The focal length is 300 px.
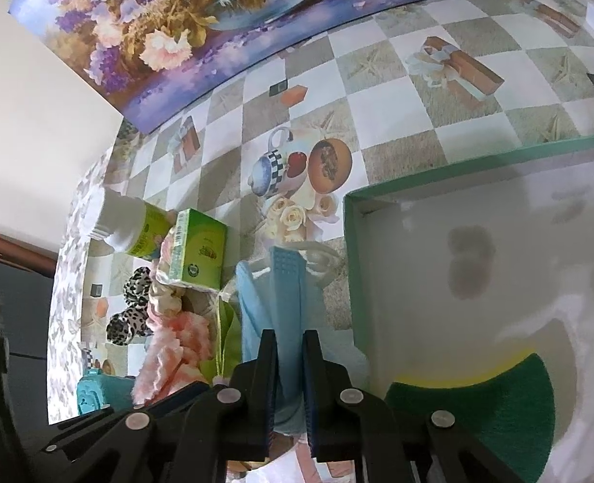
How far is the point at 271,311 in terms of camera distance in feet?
0.406

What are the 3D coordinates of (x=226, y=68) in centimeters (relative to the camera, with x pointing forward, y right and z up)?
(36.3, -9.7, 24.7)

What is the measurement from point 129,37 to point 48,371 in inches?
27.87

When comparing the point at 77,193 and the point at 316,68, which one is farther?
the point at 77,193

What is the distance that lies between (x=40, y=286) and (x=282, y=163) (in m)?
1.548

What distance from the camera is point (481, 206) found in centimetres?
16.5

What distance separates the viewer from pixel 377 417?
0.067m

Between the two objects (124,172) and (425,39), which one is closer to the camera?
(425,39)

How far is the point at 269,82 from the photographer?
321 millimetres

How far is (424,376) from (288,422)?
0.094 metres

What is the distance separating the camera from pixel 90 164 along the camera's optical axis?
24.76 inches

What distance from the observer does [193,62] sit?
0.350 metres

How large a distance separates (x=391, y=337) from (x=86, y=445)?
191 millimetres

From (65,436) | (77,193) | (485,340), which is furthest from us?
(77,193)

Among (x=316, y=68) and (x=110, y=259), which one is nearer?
(x=316, y=68)

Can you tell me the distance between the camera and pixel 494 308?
14.5 centimetres

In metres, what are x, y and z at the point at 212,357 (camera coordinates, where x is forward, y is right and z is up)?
(0.237, -0.073, -0.100)

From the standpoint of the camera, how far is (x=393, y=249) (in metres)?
0.188

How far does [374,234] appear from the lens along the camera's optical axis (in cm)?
19.8

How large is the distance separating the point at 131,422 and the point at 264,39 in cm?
41.2

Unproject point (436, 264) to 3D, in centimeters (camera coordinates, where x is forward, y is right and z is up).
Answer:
(17.1, 8.7, -1.3)

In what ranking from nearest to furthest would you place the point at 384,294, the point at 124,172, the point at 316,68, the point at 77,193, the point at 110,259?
the point at 384,294
the point at 316,68
the point at 110,259
the point at 124,172
the point at 77,193

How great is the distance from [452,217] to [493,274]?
0.046m
